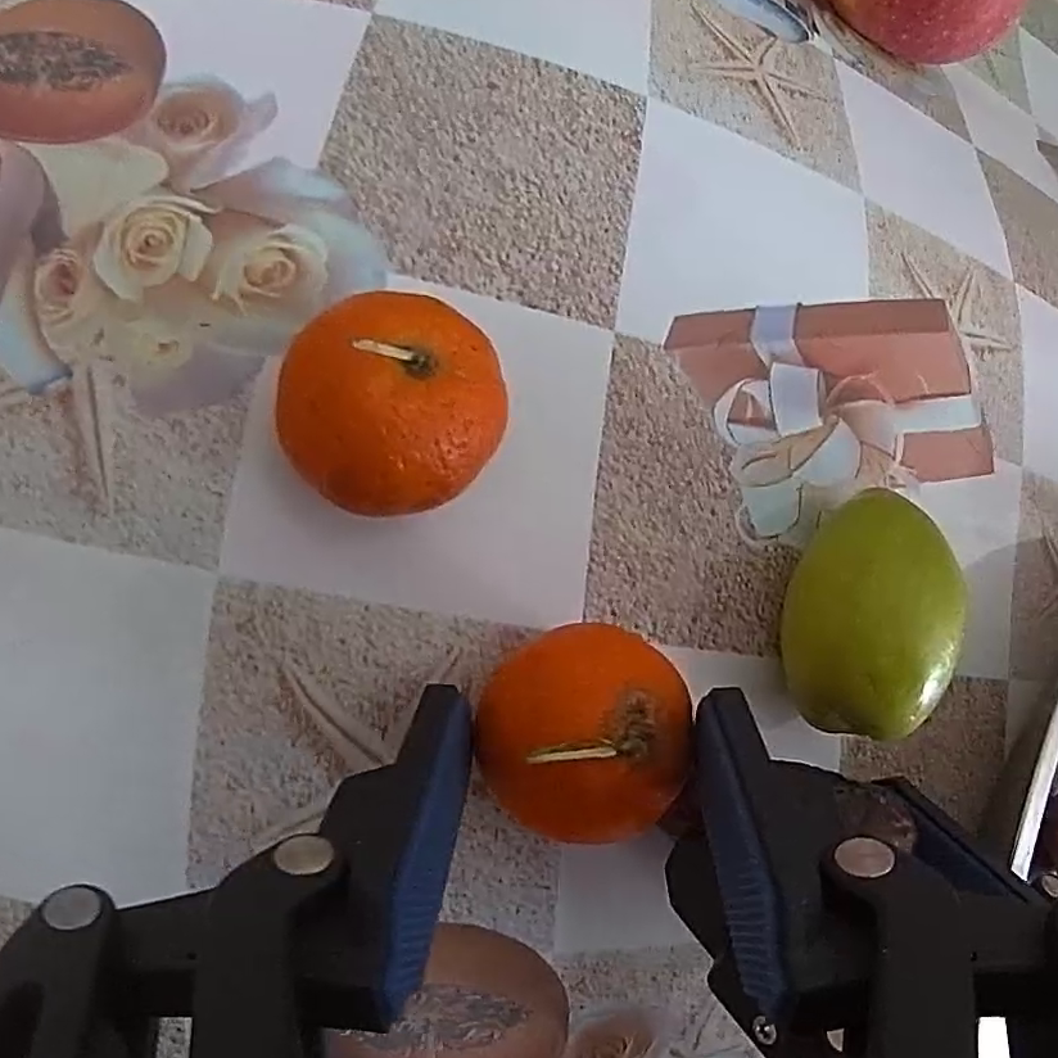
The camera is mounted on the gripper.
Input: To push the green fruit at pixel (877,595) off the nearer of the photo's left and right edges, which side of it do I poke, left or right?
Output: left
Input: If the orange at pixel (392,403) were turned to face the green fruit at pixel (877,595), would it be facing to the right or left in the photo?
Output: right
